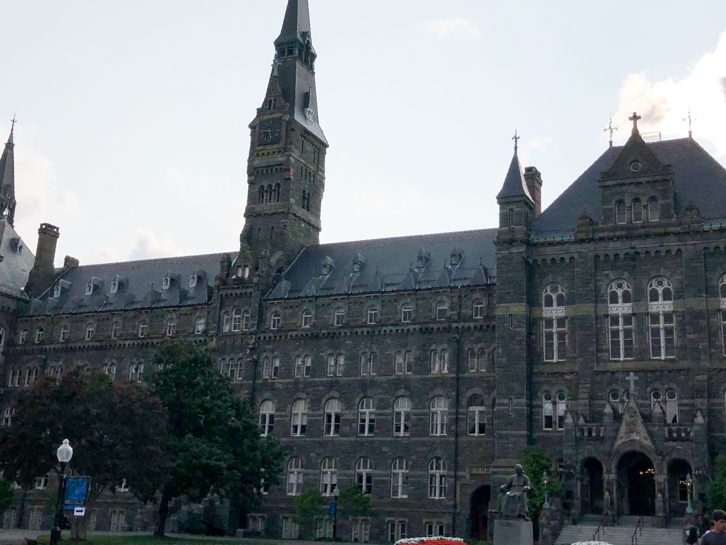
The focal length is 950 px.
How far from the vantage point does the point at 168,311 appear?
7625 centimetres

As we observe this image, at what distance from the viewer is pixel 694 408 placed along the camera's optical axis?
52.8 metres

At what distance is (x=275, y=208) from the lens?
251 feet

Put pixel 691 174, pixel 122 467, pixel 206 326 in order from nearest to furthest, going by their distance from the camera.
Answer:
pixel 122 467, pixel 691 174, pixel 206 326

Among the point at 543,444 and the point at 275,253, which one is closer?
the point at 543,444

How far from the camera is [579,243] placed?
192 ft

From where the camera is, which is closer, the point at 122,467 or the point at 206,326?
the point at 122,467

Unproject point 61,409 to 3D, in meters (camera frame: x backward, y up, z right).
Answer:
(-48.78, -6.93, -15.24)

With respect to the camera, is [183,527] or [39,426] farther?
[183,527]

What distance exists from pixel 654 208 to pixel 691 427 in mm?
13850

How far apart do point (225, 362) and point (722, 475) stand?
122 ft

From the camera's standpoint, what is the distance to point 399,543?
4201 cm

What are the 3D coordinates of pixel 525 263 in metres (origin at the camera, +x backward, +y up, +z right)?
(-59.58, 0.59, 10.21)

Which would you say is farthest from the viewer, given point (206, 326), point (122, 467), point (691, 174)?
point (206, 326)

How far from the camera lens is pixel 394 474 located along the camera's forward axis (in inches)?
2508

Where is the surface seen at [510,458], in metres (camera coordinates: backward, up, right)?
(-56.23, -10.94, 8.71)

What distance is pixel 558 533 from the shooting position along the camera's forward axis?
49.7 m

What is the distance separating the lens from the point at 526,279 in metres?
59.3

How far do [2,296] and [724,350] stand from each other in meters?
57.6

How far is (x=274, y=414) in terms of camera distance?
6878 centimetres

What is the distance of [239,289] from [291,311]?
4.94 metres

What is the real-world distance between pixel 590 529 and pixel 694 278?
1588cm

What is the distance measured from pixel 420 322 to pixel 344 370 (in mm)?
6769
